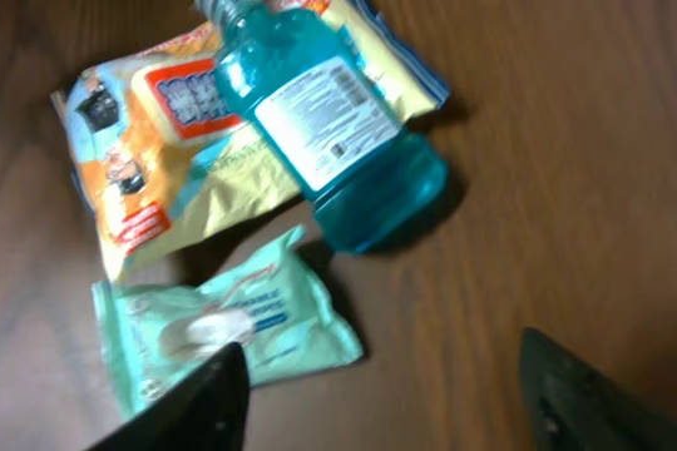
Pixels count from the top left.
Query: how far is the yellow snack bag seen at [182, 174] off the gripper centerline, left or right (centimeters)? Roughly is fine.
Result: left by 10
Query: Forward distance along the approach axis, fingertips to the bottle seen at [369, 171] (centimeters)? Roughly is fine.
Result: 14
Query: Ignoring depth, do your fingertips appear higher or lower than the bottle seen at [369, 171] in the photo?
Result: lower
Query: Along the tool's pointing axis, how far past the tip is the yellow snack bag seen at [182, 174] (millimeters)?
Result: 133
